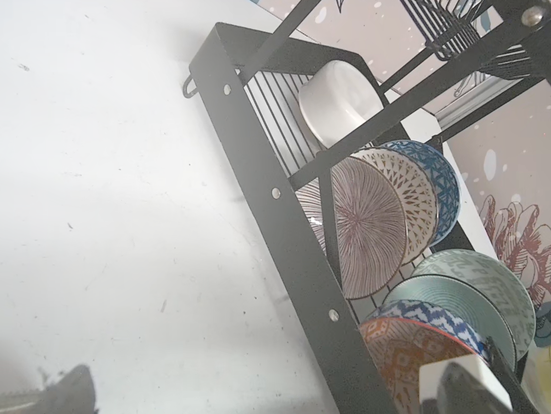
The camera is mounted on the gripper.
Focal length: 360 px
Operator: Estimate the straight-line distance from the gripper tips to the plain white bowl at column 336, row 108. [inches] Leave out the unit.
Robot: 13.5
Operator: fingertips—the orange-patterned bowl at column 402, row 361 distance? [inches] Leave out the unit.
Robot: 7.9
